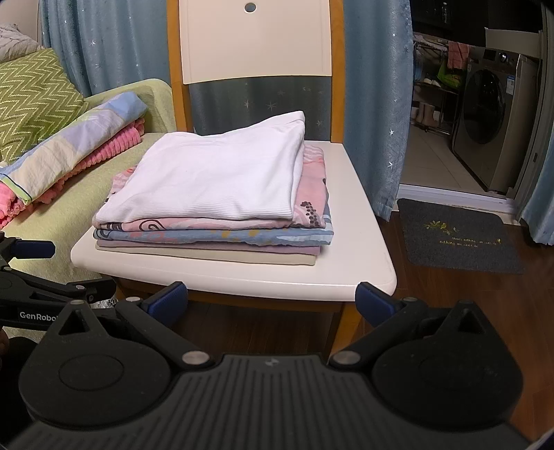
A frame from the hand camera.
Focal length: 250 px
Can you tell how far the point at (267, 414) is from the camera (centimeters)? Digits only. 3.9
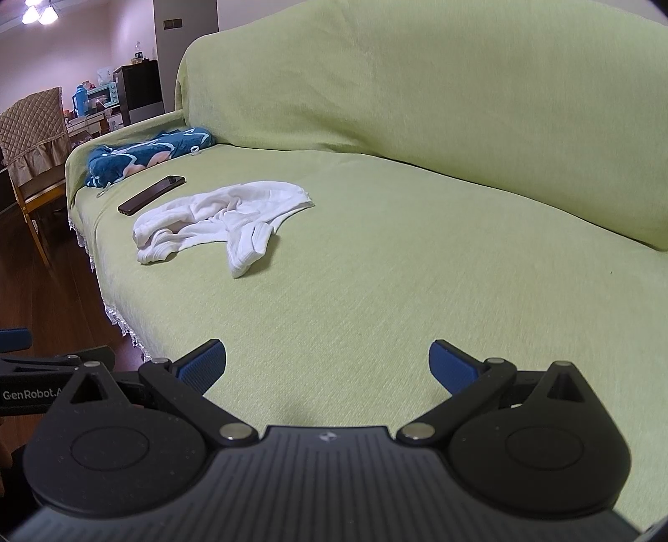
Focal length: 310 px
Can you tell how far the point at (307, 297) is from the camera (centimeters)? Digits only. 33.3
